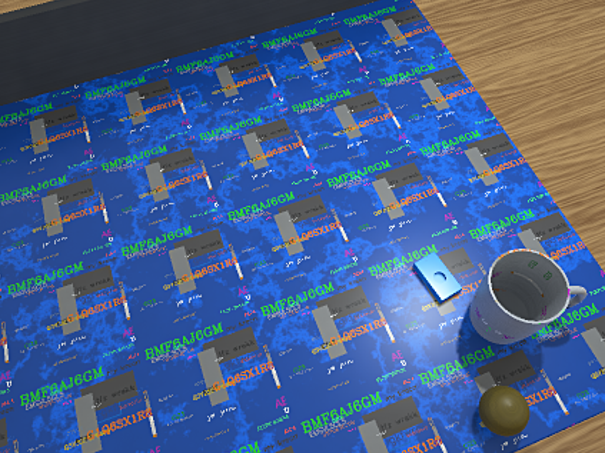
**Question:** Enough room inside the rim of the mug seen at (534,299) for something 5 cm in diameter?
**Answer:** yes

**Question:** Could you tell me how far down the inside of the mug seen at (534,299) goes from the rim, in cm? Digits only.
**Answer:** 11

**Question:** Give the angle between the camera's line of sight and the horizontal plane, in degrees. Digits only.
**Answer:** 61

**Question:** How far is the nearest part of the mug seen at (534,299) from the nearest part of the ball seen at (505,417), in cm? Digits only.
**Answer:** 6

